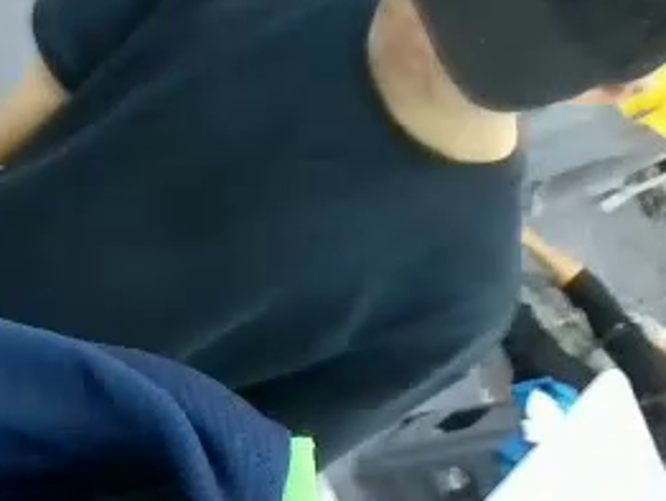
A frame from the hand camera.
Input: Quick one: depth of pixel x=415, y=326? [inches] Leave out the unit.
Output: 28.8
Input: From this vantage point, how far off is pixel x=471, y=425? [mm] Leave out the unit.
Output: 2367
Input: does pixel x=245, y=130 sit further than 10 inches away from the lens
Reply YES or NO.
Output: YES
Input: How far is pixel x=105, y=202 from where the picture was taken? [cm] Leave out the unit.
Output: 76.9
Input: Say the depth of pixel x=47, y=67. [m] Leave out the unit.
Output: 0.883
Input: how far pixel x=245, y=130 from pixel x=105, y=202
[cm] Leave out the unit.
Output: 15.3
